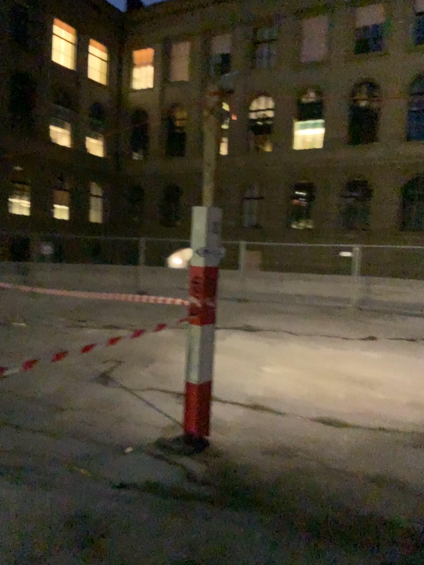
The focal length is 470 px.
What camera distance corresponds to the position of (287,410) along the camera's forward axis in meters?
4.80

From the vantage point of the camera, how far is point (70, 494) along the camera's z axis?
3086 millimetres

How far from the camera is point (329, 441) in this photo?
164 inches

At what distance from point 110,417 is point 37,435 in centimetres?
70

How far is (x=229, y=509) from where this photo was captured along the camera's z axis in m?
2.99

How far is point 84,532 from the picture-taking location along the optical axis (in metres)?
2.69

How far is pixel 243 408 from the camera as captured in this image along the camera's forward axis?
15.8 feet

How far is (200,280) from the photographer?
4.00 meters

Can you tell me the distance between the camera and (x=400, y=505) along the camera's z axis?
10.3 feet

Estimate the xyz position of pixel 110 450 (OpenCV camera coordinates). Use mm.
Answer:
(-801, 1384, 3766)

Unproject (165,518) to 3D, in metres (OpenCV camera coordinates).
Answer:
(-0.28, 1.47, 2.86)

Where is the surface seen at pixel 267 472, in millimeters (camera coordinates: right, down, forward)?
(426, 1491, 3598)

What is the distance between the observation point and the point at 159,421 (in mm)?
4508

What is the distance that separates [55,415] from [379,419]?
313 centimetres

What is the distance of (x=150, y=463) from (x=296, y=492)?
1087mm
